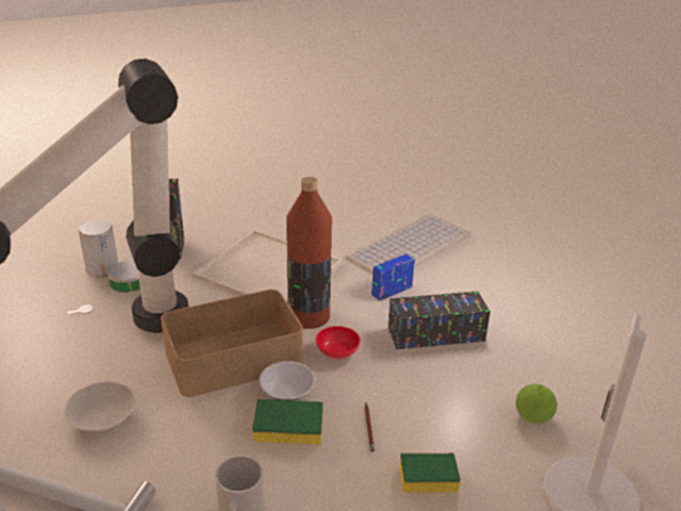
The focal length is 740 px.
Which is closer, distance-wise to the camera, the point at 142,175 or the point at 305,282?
the point at 142,175

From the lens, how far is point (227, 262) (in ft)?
5.542

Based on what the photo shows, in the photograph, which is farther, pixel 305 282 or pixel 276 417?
pixel 305 282

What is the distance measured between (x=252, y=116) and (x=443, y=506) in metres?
1.648

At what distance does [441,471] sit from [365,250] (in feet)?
2.211

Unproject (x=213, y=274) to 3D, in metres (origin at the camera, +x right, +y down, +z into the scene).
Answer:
(-0.285, 0.042, 1.646)

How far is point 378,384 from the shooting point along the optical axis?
4.448 ft

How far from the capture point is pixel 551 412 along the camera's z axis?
1.254 meters

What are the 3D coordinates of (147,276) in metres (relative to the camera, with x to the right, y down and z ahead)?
(-0.374, 0.040, 1.418)

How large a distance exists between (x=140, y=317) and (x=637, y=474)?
36.57 inches

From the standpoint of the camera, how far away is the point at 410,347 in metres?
1.446

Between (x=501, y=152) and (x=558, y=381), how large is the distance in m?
1.032

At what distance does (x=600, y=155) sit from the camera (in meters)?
2.249

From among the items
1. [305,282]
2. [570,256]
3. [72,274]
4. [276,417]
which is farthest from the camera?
[570,256]

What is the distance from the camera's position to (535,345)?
4.817 feet

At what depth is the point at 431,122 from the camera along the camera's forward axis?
8.037 feet

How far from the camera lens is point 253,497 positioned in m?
1.055
